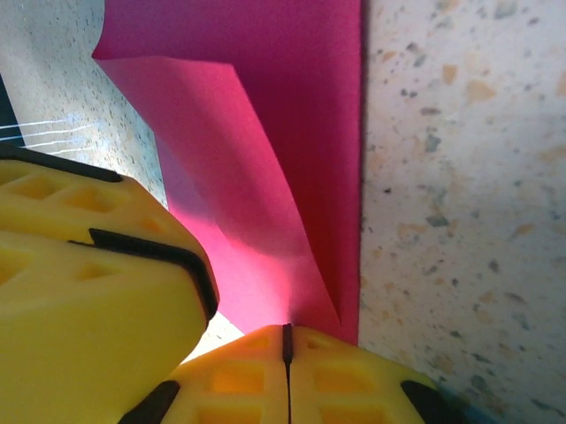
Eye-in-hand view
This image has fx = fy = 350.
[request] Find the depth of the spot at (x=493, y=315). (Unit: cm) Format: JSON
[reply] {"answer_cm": 5.0}
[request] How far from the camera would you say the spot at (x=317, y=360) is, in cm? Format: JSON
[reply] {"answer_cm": 6.9}
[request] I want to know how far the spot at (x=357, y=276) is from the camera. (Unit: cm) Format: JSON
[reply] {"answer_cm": 6.9}
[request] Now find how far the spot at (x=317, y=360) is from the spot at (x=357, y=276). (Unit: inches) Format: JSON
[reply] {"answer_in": 0.7}
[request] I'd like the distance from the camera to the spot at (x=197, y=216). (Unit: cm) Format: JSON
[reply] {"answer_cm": 11.6}
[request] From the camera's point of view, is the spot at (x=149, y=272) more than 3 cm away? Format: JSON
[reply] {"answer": true}
